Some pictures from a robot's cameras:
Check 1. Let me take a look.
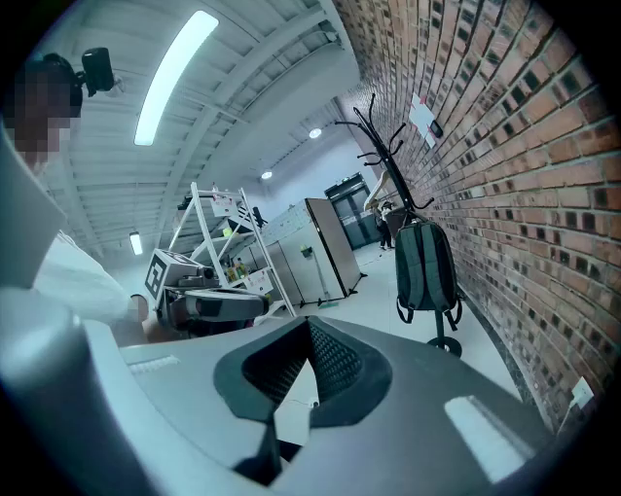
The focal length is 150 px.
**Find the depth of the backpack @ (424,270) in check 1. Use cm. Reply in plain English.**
58 cm.

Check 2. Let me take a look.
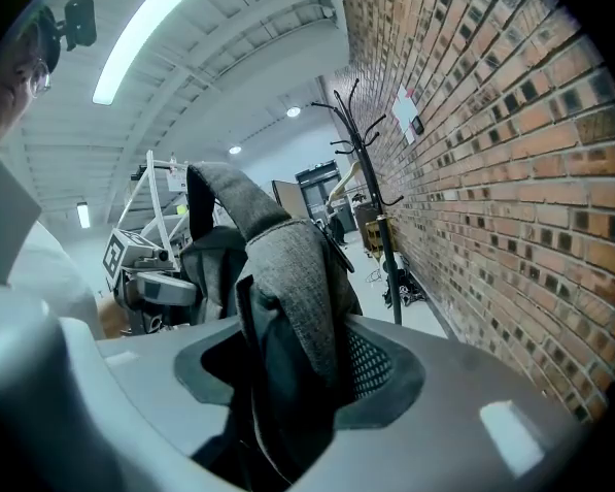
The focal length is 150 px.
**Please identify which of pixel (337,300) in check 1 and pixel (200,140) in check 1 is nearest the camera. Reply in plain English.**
Pixel (200,140) in check 1, by the look of it.

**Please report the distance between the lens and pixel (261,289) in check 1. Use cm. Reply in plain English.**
141 cm or so.

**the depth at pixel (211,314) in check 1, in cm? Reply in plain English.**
14 cm.

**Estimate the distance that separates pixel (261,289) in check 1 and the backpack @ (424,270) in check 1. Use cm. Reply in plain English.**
They're about 135 cm apart.

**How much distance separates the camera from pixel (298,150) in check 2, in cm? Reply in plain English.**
It's about 543 cm away.

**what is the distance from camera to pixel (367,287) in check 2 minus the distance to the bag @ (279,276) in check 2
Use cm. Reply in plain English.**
My estimate is 193 cm.

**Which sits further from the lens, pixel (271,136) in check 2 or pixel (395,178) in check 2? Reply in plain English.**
pixel (271,136) in check 2

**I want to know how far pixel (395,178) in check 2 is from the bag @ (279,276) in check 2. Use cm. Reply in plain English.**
About 177 cm apart.

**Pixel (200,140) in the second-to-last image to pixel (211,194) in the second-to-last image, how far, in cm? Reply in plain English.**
About 76 cm, straight-line.

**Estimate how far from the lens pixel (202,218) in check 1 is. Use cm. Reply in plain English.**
The depth is 107 cm.

